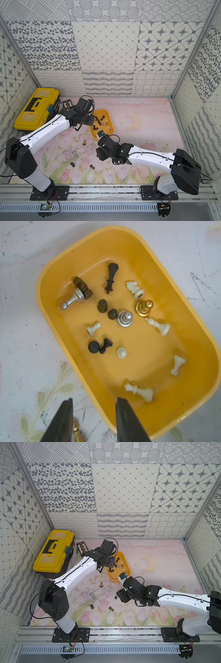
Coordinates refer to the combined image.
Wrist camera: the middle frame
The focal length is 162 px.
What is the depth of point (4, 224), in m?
0.298
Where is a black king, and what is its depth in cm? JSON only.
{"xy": [112, 277], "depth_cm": 26.4}
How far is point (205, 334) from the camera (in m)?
0.200
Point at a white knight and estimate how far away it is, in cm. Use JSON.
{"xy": [134, 290], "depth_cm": 26.4}
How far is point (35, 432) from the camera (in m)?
0.251
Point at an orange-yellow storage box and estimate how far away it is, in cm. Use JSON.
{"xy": [147, 366], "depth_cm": 25.7}
